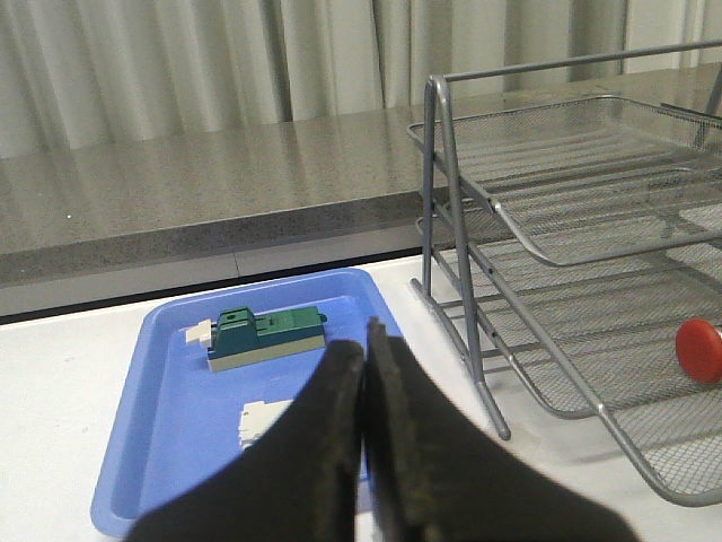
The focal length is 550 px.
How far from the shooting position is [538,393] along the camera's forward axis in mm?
408

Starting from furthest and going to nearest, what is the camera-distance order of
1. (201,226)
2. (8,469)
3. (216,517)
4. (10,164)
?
(10,164)
(201,226)
(8,469)
(216,517)

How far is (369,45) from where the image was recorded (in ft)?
4.01

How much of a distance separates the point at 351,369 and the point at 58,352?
634 millimetres

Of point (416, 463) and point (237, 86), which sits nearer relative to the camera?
point (416, 463)

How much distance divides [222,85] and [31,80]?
1.263 feet

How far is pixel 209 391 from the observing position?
1.758 feet

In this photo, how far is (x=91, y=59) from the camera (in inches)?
45.65

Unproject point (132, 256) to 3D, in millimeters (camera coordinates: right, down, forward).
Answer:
(-287, 14, 696)

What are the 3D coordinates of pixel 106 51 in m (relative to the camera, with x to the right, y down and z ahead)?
(-0.524, -0.399, 1.146)

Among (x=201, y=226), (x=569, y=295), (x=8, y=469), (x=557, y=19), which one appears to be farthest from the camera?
(x=557, y=19)

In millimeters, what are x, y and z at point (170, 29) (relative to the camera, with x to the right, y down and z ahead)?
(-398, -450, 1164)

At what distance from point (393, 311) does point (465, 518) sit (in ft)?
1.91

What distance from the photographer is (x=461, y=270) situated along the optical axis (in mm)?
467

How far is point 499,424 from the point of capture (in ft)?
1.47

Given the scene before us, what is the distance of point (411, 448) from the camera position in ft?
0.25

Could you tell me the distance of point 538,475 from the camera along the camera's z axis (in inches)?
2.71

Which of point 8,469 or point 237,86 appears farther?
point 237,86

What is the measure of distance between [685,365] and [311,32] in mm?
1072

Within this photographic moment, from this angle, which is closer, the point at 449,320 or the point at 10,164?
the point at 449,320

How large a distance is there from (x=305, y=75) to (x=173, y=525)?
49.29 inches

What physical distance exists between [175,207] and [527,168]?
0.47 m

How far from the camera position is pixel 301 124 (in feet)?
3.98
